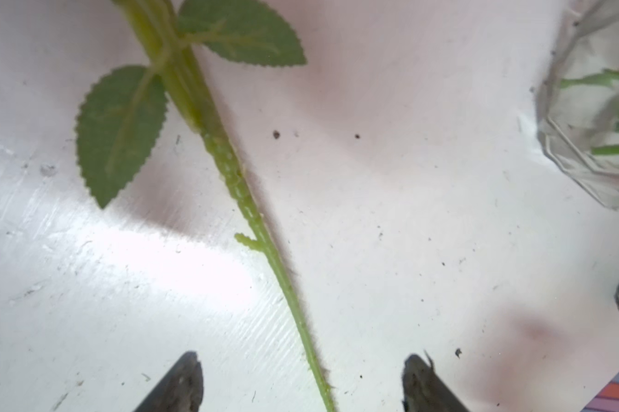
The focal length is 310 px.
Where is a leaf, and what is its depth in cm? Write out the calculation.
Position in the image: (229, 21)
Edge pixels: (182, 3), (304, 55)
Size in pixels = √((304 - 182)² + (55 - 3)²) = 133 px
True size ≈ 3.9 cm
Depth = focal length × true size / size in pixels = 310 × 3.9 / 133 = 9.1 cm
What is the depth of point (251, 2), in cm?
9.2
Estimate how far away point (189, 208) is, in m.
0.112
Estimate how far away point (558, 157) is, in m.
0.178
